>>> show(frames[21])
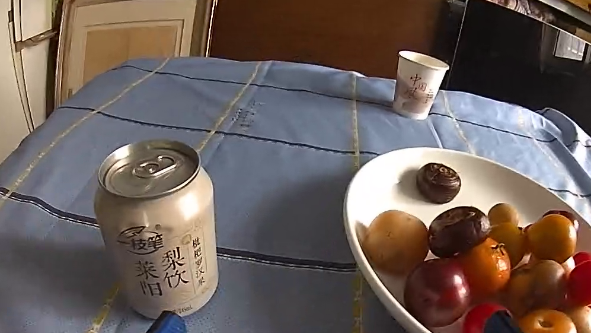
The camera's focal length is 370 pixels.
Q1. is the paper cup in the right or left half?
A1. Right

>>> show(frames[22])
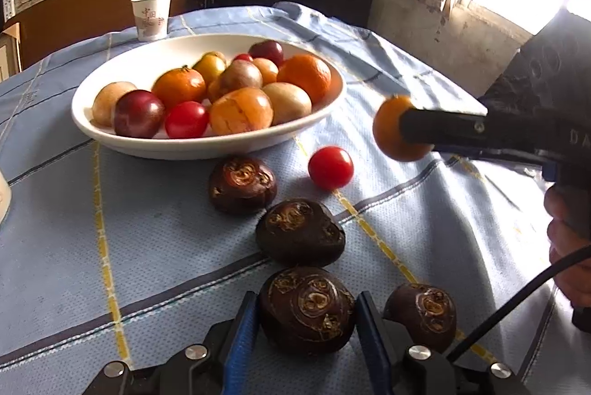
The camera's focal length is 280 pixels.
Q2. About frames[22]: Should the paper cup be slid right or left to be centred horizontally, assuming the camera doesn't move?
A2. Right

